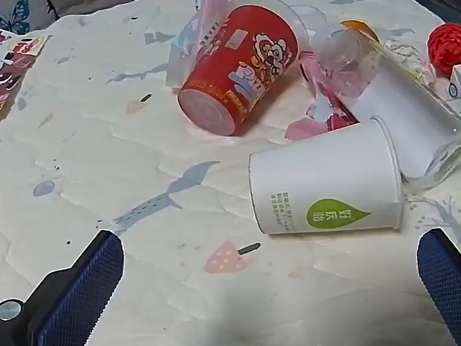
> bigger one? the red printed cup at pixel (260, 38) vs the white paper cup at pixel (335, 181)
Of the red printed cup at pixel (260, 38) and the white paper cup at pixel (335, 181), the bigger one in real life is the red printed cup.
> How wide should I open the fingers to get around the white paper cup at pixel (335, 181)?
The real width of the white paper cup at pixel (335, 181) is roughly 0.056 m.
